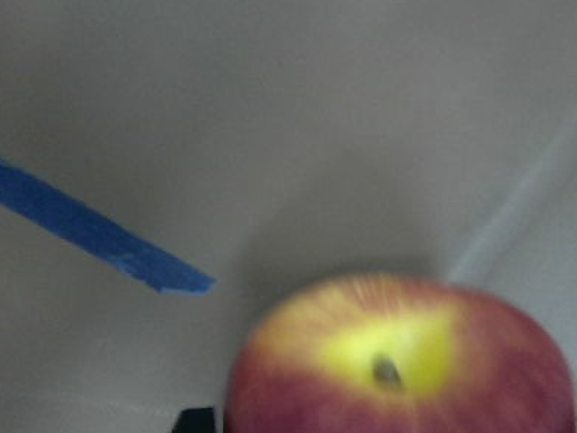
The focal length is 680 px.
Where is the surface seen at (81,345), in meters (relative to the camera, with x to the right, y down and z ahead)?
(-0.051, 0.032, 0.176)

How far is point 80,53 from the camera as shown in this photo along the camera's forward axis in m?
0.153

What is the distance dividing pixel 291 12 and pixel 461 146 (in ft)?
0.174

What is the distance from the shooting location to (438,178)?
6.64 inches

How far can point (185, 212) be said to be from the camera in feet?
0.546

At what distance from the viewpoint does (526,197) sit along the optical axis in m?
0.172

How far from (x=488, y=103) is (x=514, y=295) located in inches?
2.12

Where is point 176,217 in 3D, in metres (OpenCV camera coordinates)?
(-0.027, 0.000, 0.167)

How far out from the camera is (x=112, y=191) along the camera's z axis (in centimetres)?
16.4

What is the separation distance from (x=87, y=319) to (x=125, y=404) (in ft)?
0.084

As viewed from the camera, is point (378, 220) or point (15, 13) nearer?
point (15, 13)

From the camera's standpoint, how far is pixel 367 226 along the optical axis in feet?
0.562

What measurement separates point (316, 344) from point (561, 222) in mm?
77

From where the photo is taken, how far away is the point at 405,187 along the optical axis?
6.64 inches

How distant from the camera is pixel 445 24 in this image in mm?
156

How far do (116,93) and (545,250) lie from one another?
4.54 inches

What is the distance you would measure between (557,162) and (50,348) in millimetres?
136

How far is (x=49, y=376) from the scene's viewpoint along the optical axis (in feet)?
0.583

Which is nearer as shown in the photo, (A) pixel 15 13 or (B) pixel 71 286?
(A) pixel 15 13

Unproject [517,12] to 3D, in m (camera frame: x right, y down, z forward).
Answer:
(0.055, -0.049, 0.157)
